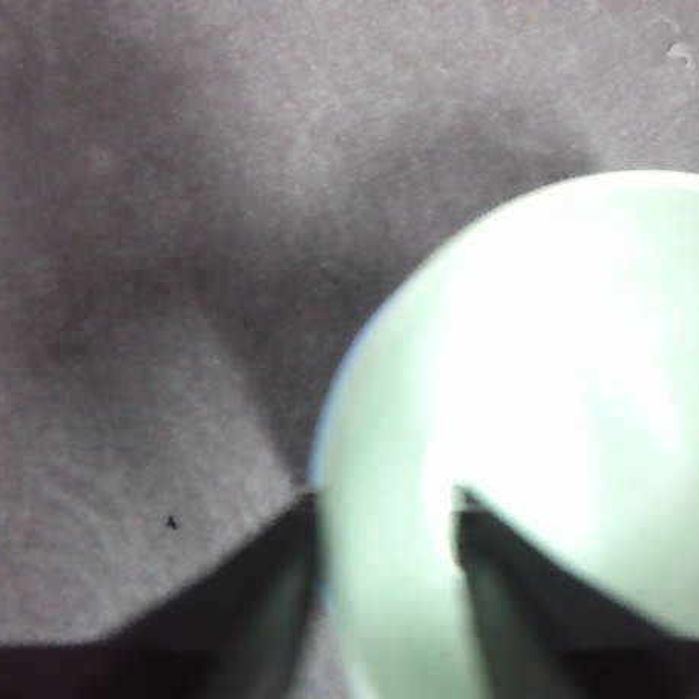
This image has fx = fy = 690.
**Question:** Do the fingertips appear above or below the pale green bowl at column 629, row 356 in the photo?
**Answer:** Below.

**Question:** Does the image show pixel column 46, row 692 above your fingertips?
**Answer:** No.

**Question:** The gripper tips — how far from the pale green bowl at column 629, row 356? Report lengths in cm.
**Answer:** 10.4 centimetres.

